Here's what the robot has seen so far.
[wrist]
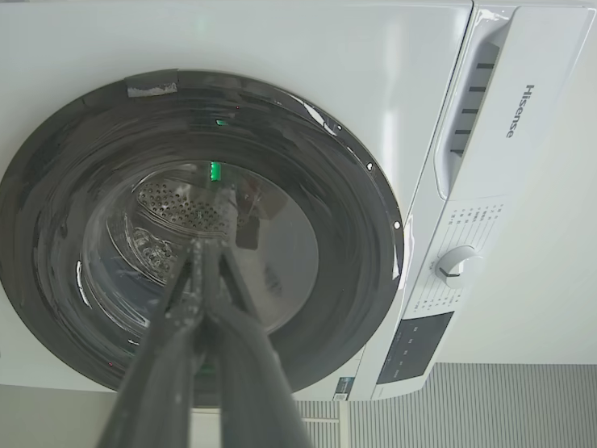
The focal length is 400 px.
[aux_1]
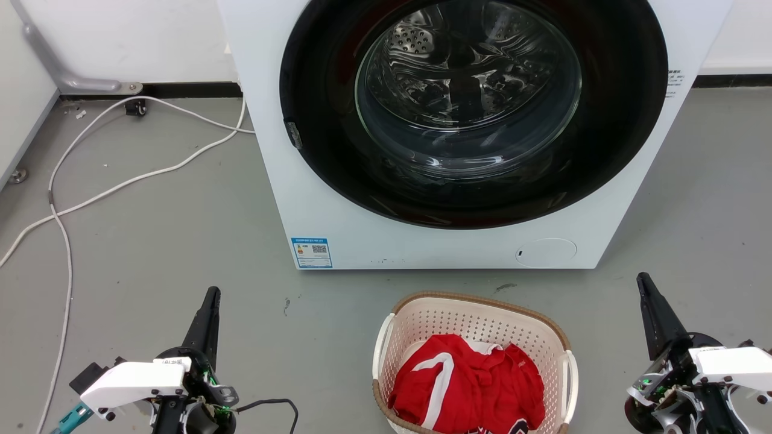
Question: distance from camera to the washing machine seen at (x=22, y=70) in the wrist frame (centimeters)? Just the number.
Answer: 35.5

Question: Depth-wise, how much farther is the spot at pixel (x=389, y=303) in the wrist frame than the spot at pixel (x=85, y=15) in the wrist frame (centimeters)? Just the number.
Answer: 18.3

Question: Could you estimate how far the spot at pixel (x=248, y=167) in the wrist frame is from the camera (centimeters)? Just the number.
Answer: 44.1

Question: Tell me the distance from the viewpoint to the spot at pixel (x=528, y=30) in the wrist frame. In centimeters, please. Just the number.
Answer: 42.2

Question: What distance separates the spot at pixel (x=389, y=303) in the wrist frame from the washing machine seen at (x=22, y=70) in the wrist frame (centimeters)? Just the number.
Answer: 49.6

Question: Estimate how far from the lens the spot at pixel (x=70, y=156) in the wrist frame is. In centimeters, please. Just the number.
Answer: 38.1

